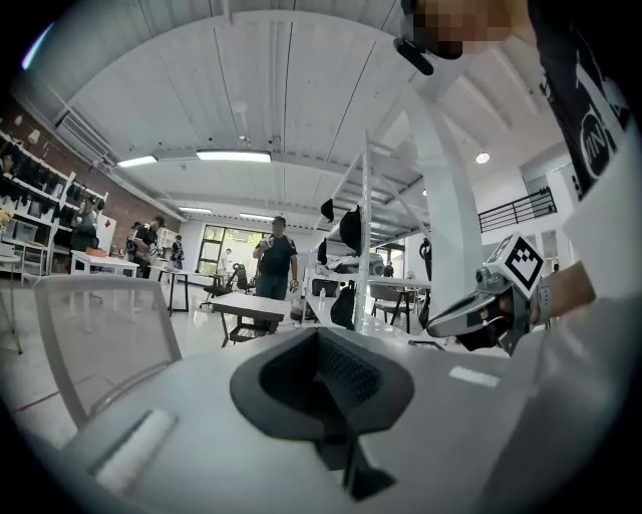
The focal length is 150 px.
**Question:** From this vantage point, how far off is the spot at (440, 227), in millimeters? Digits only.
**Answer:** 731

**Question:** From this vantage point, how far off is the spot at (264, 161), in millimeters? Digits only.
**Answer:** 1973

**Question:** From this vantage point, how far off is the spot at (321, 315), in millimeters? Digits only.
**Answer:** 1496

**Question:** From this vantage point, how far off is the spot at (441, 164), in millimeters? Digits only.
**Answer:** 709

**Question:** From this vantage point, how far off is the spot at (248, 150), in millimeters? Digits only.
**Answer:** 1784

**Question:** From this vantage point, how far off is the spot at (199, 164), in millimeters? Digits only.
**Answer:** 2416

